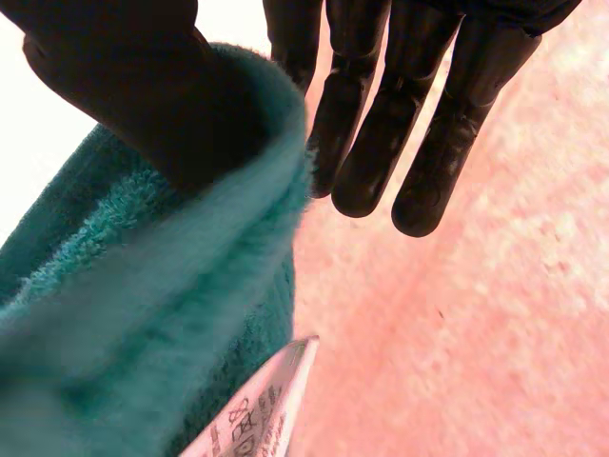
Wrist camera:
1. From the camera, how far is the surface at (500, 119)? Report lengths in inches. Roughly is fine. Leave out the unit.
25
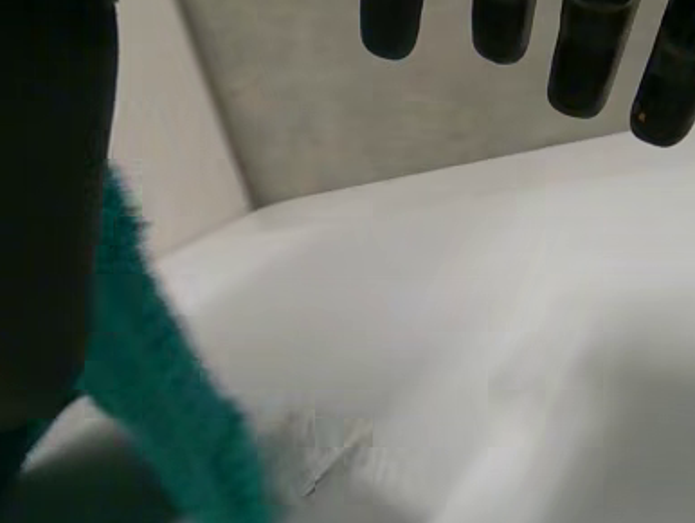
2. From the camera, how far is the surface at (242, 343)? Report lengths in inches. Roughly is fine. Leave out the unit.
17
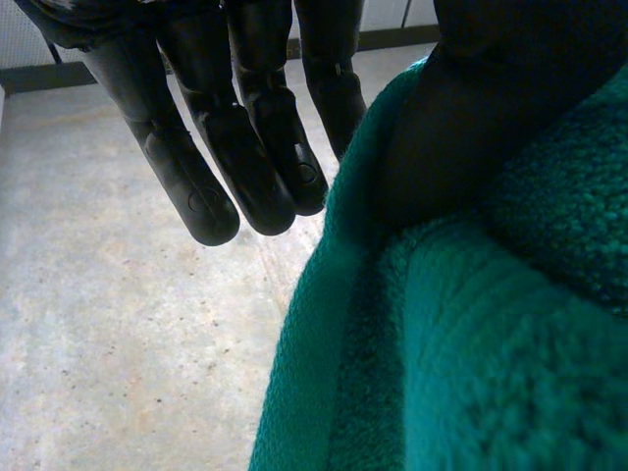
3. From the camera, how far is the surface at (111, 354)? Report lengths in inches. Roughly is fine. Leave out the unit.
29
